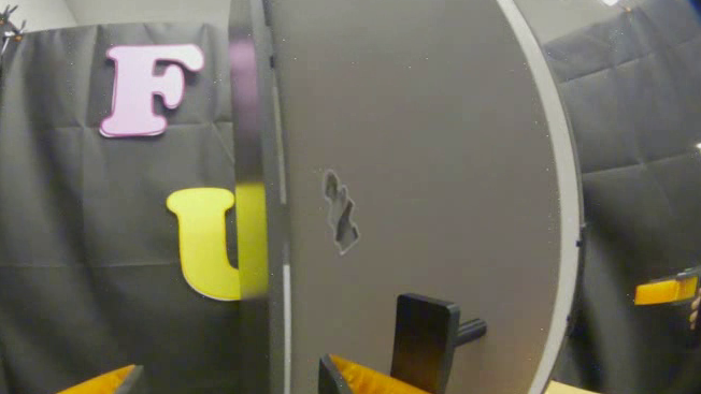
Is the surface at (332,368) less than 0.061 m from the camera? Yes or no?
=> no
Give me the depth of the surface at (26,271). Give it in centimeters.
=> approximately 52.9 cm
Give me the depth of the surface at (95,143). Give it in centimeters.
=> approximately 68.5 cm
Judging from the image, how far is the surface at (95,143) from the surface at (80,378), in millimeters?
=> approximately 721 mm
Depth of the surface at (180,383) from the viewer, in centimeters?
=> approximately 67.3 cm
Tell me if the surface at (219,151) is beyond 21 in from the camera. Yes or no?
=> yes
